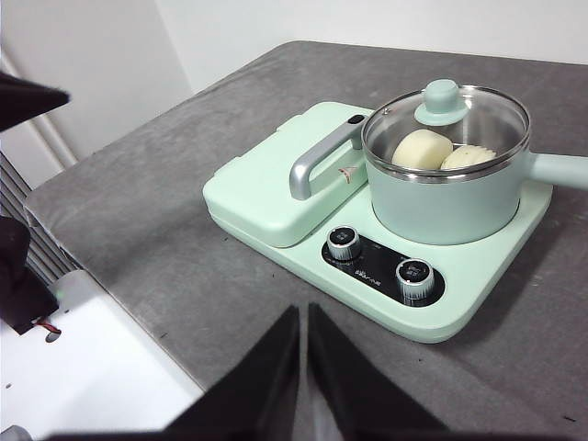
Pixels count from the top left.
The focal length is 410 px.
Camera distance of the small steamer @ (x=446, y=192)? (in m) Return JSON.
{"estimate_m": 0.368}

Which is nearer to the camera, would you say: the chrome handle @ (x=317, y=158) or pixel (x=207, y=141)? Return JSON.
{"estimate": "chrome handle @ (x=317, y=158)"}

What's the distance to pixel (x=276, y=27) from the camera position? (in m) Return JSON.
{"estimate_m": 1.157}

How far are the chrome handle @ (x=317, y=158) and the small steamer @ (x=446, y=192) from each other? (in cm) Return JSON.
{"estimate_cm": 14.8}

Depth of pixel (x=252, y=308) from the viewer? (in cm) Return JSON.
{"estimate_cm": 47.7}

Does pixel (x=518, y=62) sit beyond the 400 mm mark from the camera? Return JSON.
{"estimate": true}

